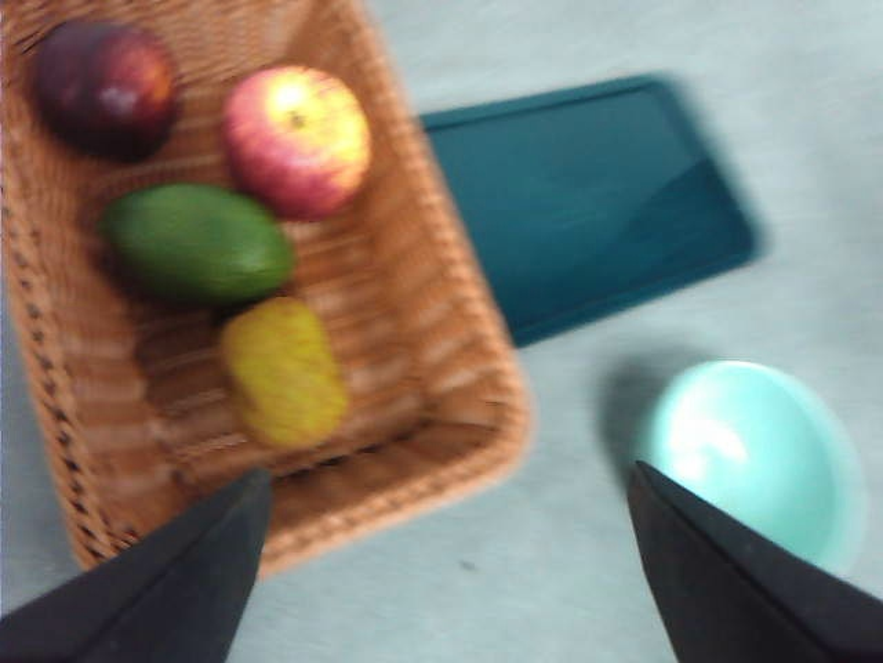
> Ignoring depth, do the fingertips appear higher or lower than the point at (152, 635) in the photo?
Higher.
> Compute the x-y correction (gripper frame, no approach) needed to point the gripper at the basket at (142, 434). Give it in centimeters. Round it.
Left 14 centimeters and down 7 centimeters.
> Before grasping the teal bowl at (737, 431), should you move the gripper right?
Yes.
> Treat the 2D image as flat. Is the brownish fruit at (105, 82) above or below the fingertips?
Above.
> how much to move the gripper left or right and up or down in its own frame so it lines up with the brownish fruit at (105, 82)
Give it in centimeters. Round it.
Left 16 centimeters and up 8 centimeters.
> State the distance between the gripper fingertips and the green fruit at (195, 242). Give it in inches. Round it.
8 inches.
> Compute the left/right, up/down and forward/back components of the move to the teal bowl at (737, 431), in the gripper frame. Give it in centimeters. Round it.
Right 18 centimeters, down 13 centimeters and forward 25 centimeters.
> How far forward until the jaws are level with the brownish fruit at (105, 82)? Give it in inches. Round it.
8 inches.
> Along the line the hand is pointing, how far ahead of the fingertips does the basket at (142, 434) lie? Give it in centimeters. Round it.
15 centimeters.
